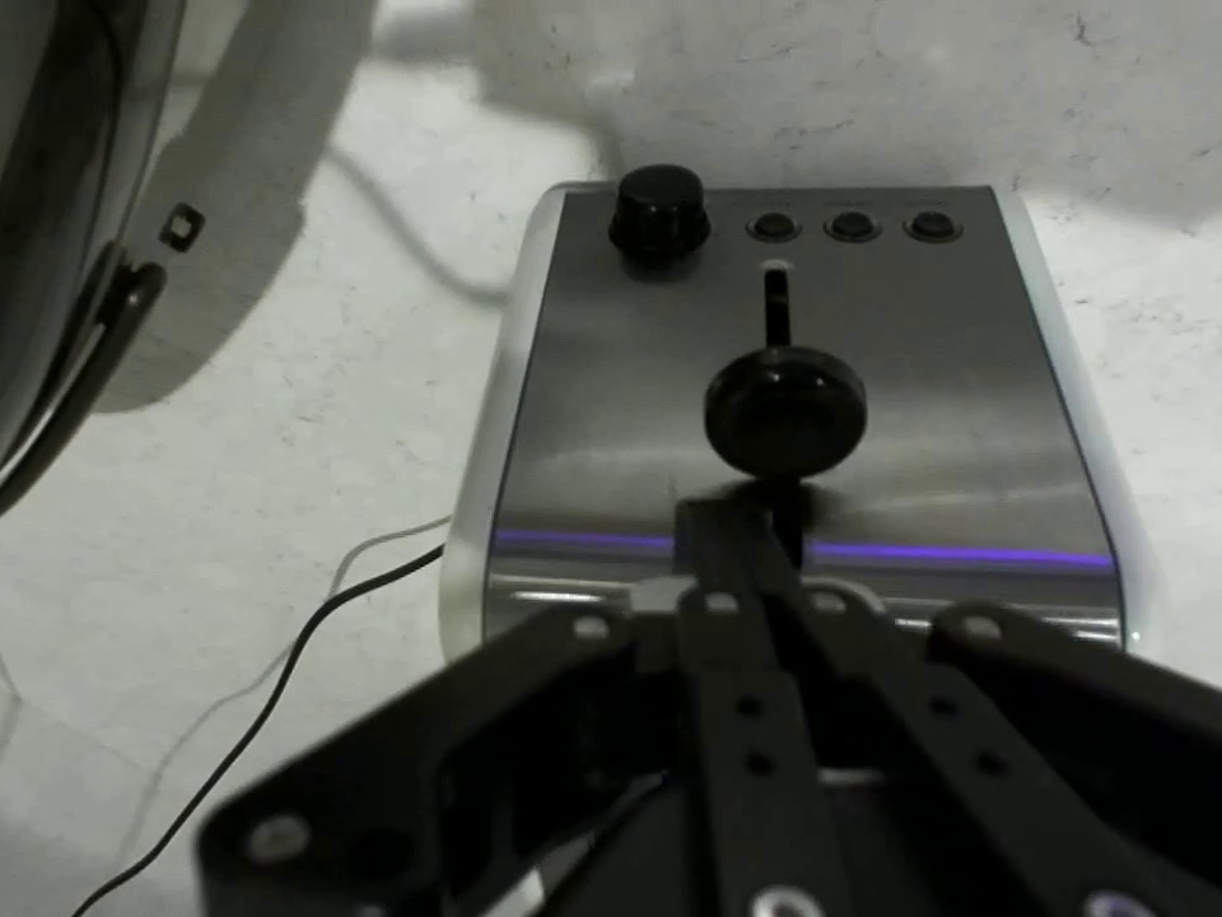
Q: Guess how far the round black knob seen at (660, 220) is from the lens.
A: 261 millimeters.
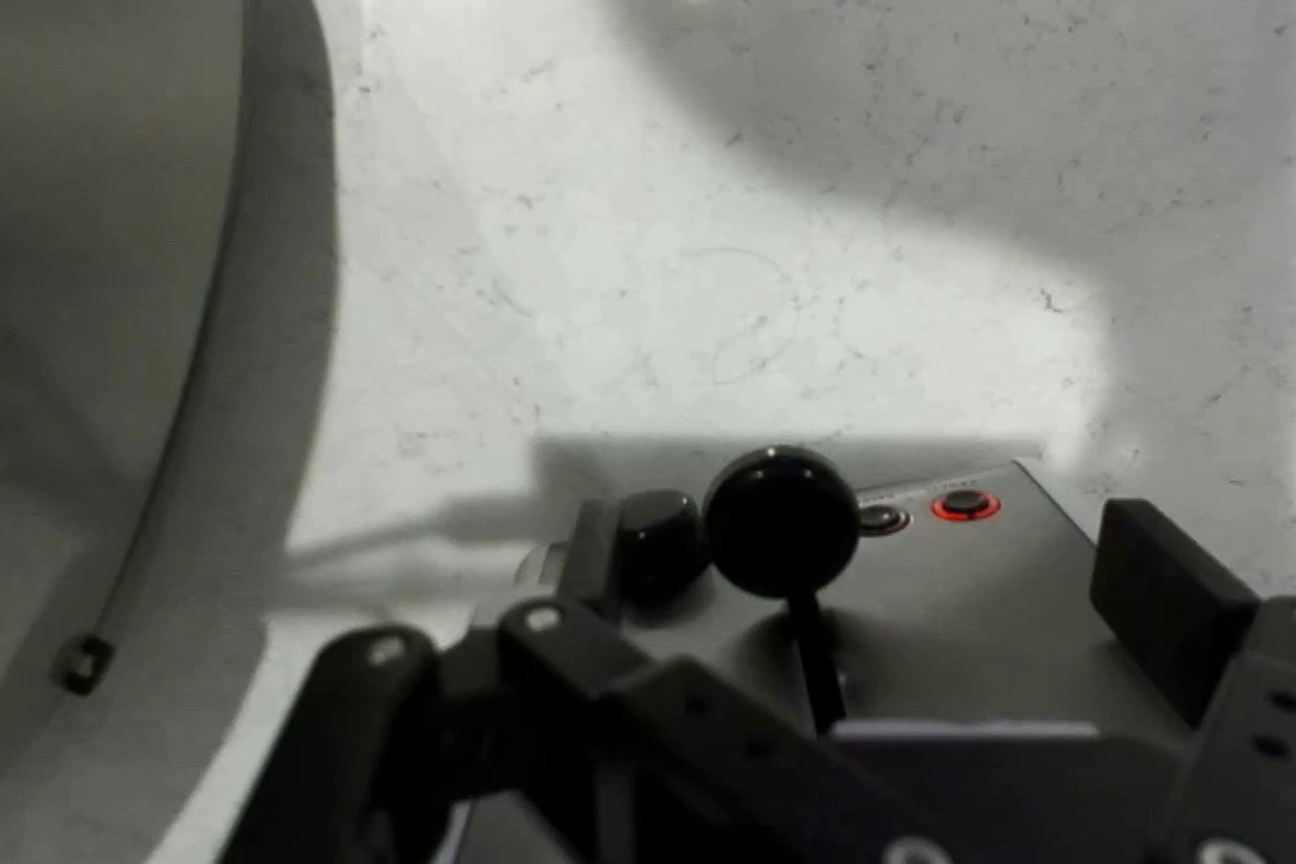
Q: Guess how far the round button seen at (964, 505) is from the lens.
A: 216 millimeters.
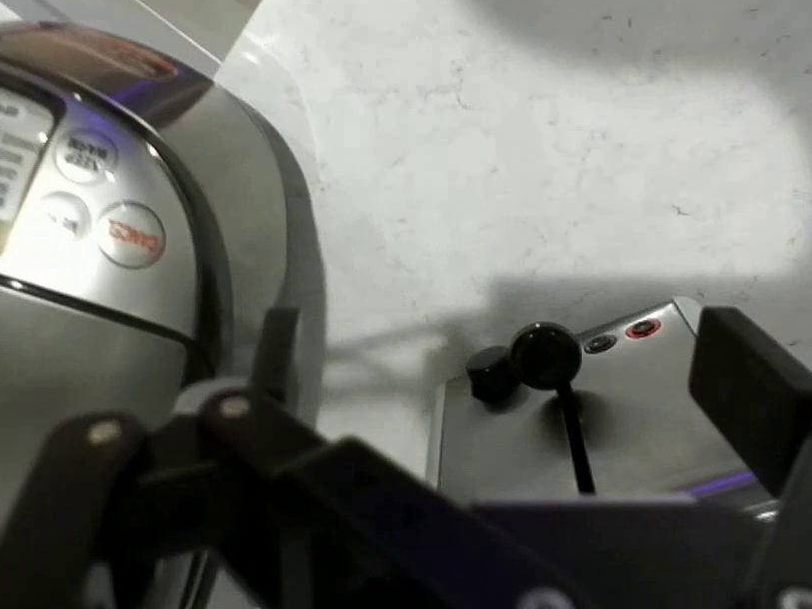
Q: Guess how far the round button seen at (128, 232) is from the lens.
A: 251 millimeters.
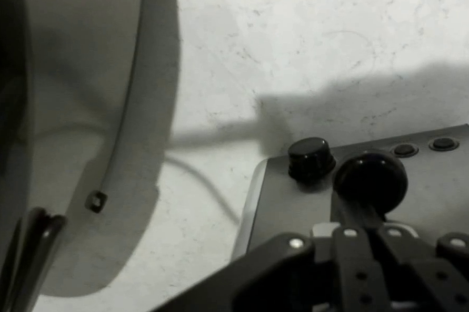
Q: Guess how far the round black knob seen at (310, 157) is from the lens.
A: 221 millimeters.
